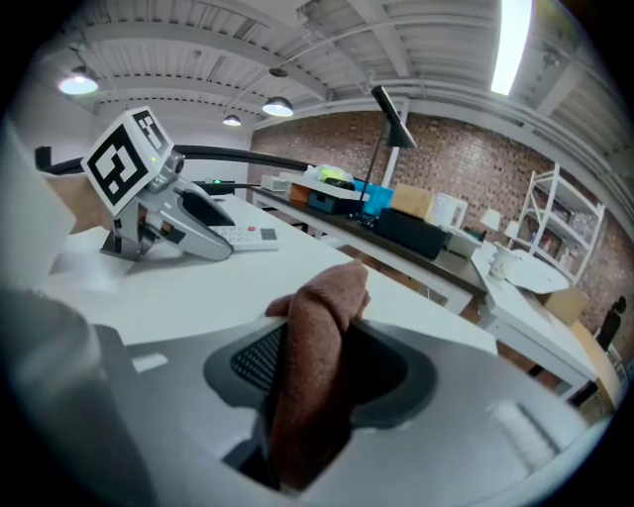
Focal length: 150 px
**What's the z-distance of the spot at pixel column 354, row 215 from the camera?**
Around 54.6 cm.

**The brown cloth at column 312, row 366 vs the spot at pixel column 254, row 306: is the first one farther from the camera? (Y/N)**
N.

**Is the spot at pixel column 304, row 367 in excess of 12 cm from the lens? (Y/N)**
N.

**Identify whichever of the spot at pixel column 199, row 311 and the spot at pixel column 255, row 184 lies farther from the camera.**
The spot at pixel column 255, row 184.

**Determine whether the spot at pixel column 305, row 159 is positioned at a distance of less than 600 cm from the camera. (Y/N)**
Y.

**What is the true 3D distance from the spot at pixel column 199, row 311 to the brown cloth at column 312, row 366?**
Around 10.6 cm.

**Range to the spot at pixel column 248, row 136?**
Around 476.0 cm.

